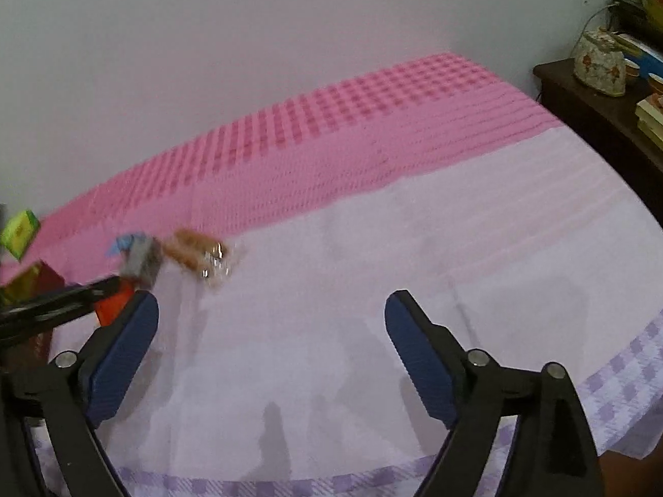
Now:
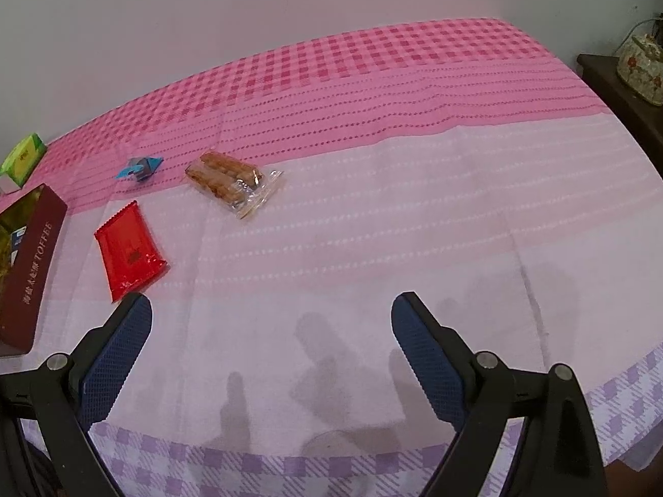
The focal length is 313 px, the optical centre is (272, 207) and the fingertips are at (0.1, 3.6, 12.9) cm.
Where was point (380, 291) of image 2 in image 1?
[330, 339]
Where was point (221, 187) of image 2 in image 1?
[192, 260]
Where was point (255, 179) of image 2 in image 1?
[221, 252]
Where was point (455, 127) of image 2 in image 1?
[398, 178]
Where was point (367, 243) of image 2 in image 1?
[317, 298]
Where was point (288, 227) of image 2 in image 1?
[250, 290]
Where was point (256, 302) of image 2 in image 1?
[228, 357]
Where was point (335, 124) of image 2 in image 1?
[290, 191]
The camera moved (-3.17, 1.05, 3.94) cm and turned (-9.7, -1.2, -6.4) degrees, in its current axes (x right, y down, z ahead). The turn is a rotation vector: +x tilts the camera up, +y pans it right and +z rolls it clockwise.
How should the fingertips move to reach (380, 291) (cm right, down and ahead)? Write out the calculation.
Same point in image 1: (330, 339)
Lens distortion: too large to triangulate
Estimated depth ~ 18.4 cm
Right of the camera ~ 6.8 cm
Down from the camera ~ 5.3 cm
Offset = (right, down, depth) - fingertips = (6.8, 5.3, 18.4) - (0.1, 3.6, 12.9) = (6.7, 1.7, 5.5) cm
Between the fingers? no
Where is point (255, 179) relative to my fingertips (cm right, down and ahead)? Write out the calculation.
Same point in image 1: (221, 252)
Lens distortion: small
With the camera's turn undone = (221, 252) rotated by (9.7, 1.2, 6.4) degrees = (226, 193)
Shift in x = 226 - 255 = -29 px
Pixels from centre = 226 - 272 = -46 px
Depth = (focal length * move right - pixels from centre * move ahead) / shift = (313 * (-3.17) - (-46) * 3.94) / (-29) = (-992.21 - (-181.24)) / (-29) = -810.97 / (-29) = 28.0 cm
Right of the camera = (x - centre x) * depth / focal length = (255 - 272) * 28.0 / 313 = -1.5 cm
Down from the camera = (y - centre y) * depth / focal length = (179 - 207) * 28.0 / 313 = -2.5 cm
Offset = (right, down, depth) - fingertips = (-1.5, -2.5, 28.0) - (0.1, 3.6, 12.9) = (-1.6, -6.1, 15.1) cm
Between the fingers? no
